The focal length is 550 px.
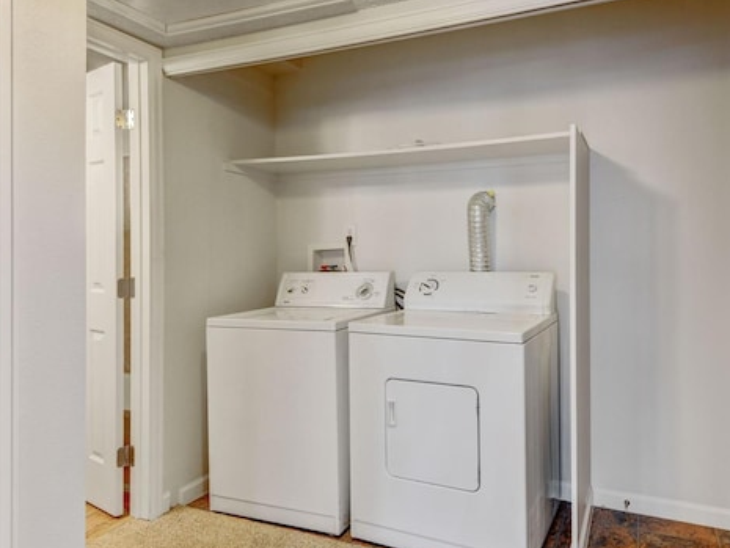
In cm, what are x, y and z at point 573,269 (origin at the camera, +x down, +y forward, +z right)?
(-2, 194, 76)

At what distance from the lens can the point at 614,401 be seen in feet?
8.31

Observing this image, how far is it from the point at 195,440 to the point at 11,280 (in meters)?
1.82

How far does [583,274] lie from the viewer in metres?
2.26

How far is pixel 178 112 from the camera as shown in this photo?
275cm

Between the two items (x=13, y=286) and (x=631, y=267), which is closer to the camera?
(x=13, y=286)

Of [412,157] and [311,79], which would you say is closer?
[412,157]

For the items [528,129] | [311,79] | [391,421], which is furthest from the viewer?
[311,79]

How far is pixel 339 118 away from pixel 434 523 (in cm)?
217

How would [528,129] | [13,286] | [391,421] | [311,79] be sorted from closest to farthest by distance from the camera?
1. [13,286]
2. [391,421]
3. [528,129]
4. [311,79]

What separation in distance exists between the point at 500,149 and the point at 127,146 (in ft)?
5.66

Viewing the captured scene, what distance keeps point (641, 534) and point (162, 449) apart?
2.19 meters

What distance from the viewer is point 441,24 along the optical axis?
211cm

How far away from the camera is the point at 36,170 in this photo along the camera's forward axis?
132cm

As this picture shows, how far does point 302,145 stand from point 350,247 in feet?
2.30

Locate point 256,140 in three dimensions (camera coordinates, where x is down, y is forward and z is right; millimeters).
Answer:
(-773, 3246, -618)

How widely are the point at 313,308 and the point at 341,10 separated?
1471 millimetres

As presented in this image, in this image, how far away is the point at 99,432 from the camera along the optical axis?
9.09 feet

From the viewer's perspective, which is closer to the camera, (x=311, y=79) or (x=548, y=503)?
(x=548, y=503)

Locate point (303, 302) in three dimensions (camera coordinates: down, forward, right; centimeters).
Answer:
(15, 306, -33)

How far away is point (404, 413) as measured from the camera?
2.23 m

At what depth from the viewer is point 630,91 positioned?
2.45 m

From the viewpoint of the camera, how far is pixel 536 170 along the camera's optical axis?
2643 mm
